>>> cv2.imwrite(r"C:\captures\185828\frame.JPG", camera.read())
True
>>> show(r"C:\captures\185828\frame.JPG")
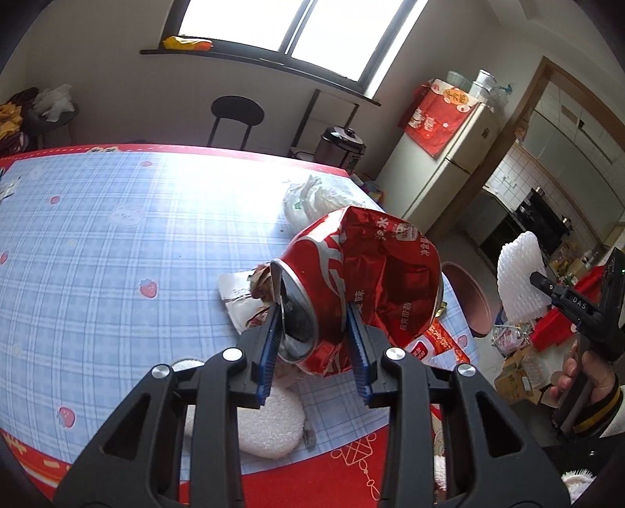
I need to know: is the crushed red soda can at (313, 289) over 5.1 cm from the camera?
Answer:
yes
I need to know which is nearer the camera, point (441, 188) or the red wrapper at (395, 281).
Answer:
the red wrapper at (395, 281)
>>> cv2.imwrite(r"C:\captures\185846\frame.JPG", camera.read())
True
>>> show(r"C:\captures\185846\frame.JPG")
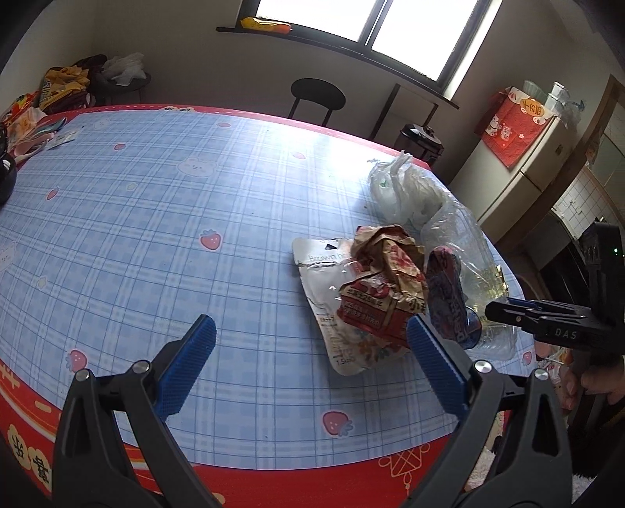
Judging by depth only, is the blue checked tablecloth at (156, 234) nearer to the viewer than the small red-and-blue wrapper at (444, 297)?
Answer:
no
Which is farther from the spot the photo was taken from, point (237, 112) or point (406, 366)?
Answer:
point (237, 112)
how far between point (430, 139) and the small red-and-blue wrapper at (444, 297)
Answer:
122.3 cm
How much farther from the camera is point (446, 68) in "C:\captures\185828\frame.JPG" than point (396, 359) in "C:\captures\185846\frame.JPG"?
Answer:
111.8 cm
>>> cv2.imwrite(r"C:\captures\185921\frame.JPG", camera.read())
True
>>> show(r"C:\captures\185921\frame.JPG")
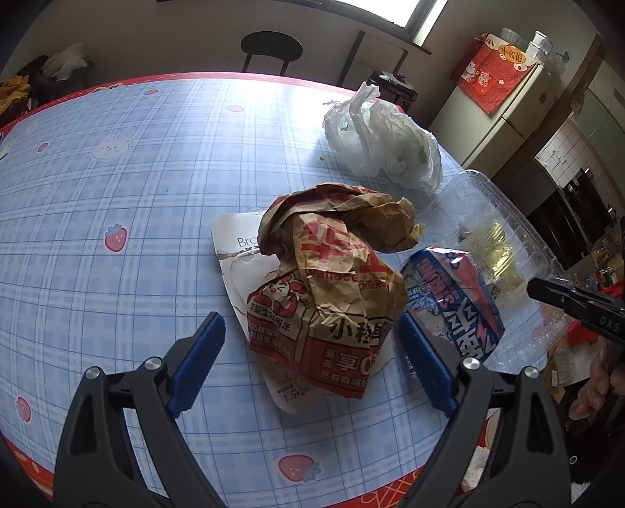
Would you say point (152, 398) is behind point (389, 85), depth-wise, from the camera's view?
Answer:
no
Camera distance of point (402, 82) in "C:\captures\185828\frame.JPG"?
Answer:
139.3 cm
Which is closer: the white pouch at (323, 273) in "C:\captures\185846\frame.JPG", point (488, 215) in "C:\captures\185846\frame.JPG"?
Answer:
the white pouch at (323, 273) in "C:\captures\185846\frame.JPG"
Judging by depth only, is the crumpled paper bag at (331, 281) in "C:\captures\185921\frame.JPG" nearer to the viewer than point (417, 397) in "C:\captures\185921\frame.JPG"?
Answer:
yes
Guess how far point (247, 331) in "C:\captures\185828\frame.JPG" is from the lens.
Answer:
9.3 cm
